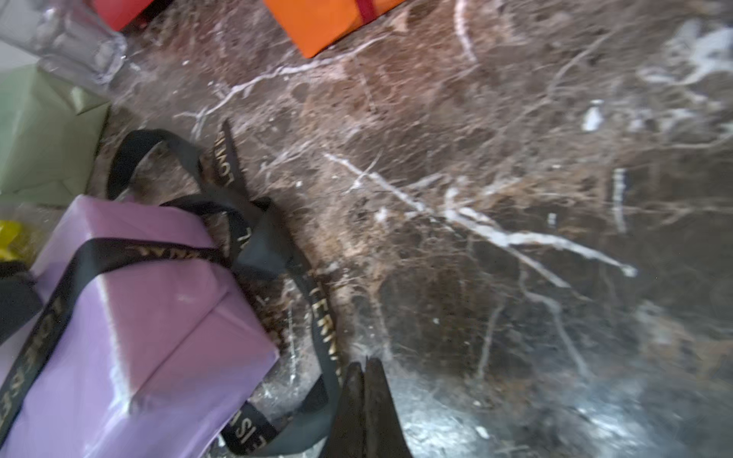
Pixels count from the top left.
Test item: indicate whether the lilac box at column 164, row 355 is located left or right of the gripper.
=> left
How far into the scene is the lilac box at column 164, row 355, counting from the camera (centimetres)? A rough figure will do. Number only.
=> 11
